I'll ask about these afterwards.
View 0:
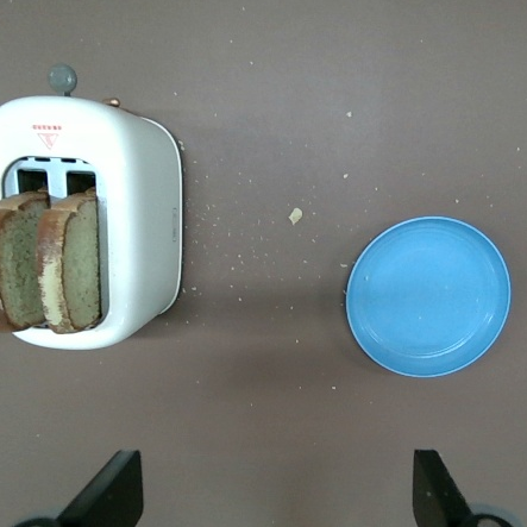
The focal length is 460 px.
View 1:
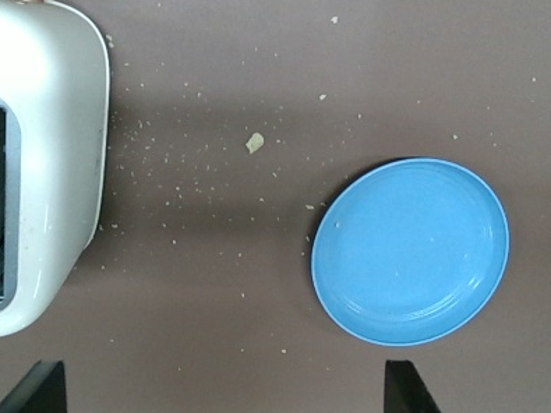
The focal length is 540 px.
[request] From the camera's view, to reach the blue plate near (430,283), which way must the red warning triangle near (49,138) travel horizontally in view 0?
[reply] right
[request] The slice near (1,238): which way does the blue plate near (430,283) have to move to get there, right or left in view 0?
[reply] left
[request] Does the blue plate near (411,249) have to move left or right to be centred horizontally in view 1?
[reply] left
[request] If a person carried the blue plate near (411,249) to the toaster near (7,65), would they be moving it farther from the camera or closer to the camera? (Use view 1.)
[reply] closer
